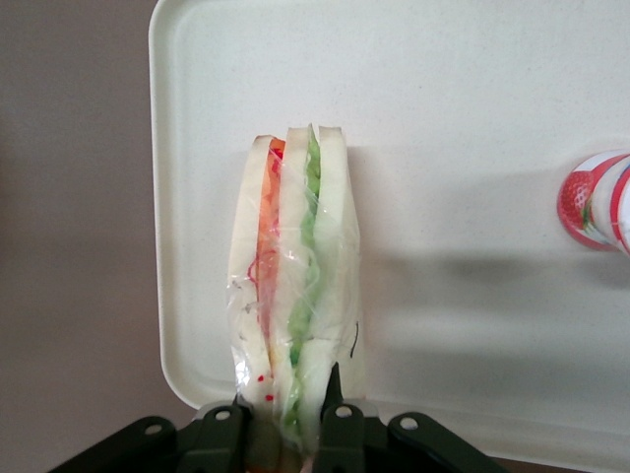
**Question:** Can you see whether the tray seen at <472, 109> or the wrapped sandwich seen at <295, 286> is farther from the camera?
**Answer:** That's the tray.

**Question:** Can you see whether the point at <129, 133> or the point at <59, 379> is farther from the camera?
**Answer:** That's the point at <59, 379>.

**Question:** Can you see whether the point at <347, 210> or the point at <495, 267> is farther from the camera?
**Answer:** That's the point at <495, 267>.

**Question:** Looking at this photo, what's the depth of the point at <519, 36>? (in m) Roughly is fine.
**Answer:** Looks like 0.19 meters.

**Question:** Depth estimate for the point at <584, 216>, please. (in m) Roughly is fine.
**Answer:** Approximately 0.17 meters.

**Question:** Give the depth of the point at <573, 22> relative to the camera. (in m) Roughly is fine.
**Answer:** 0.19 meters.

